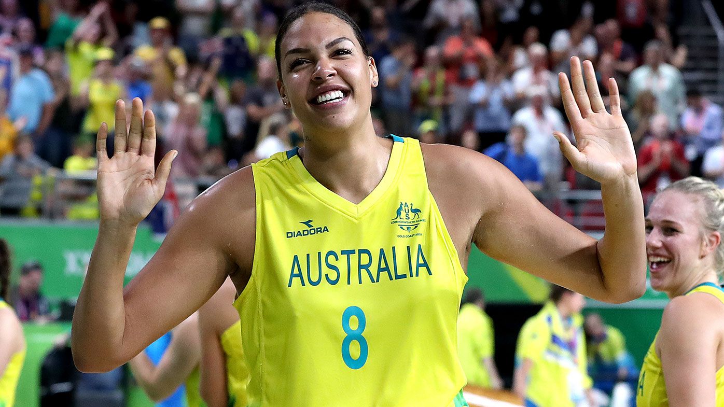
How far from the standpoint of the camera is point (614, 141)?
8.50 ft

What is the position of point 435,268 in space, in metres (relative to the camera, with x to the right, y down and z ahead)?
(0.20, 0.18, 2.53)

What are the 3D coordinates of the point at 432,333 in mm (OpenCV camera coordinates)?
(188, 349, 2506)

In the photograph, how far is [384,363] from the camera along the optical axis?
8.14 feet

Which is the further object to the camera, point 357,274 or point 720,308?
point 720,308

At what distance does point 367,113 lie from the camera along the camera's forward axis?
269 cm

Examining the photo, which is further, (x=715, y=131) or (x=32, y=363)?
(x=715, y=131)

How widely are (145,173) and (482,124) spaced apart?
30.2 feet

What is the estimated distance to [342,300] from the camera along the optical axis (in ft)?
8.20

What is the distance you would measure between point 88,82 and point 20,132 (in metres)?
0.99

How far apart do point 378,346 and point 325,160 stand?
574 millimetres

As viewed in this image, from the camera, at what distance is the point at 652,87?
39.3 feet

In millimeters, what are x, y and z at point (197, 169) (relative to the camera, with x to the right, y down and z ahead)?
(-1811, -372, 10328)

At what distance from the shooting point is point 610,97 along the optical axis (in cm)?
266

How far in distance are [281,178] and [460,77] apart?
956 centimetres

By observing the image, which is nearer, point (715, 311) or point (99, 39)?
point (715, 311)

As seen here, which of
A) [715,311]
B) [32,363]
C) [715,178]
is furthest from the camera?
[715,178]

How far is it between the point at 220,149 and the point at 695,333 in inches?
319

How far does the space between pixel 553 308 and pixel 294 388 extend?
5974 millimetres

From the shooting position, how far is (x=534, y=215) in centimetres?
271

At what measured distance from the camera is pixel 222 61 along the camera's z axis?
460 inches

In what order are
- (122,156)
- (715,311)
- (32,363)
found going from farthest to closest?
(32,363), (715,311), (122,156)

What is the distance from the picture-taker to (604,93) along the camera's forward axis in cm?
1199
